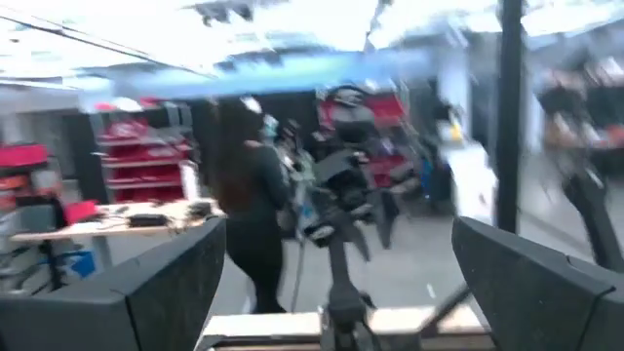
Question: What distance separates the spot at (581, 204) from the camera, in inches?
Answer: 29.5 inches.

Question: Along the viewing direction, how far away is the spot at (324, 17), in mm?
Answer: 4053 millimetres.

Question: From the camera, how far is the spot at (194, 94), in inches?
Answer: 164.9 inches.

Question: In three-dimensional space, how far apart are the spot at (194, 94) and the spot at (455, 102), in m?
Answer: 3.425 metres.

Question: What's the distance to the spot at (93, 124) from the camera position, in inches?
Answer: 127.8 inches.

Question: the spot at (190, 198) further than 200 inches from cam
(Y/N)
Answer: N.

